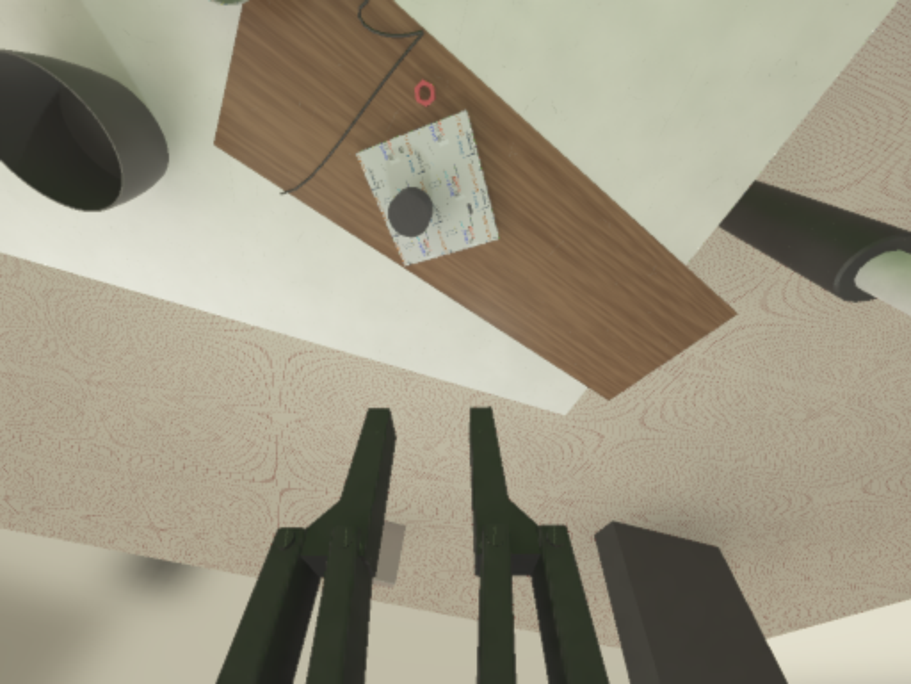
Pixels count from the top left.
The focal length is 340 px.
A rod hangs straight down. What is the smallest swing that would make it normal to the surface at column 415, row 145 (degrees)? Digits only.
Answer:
0
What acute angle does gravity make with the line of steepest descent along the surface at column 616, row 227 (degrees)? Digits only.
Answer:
90
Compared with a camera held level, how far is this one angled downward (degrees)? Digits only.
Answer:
53
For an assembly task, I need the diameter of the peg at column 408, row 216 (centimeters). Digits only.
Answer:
5
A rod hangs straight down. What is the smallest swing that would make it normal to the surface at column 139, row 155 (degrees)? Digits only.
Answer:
84
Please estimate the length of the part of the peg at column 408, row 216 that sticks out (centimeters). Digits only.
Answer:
3
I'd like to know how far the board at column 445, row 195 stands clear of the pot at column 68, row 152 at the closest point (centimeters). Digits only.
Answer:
22
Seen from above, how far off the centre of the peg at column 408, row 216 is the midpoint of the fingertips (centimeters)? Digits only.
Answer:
7
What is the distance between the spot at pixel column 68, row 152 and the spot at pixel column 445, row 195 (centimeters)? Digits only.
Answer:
44
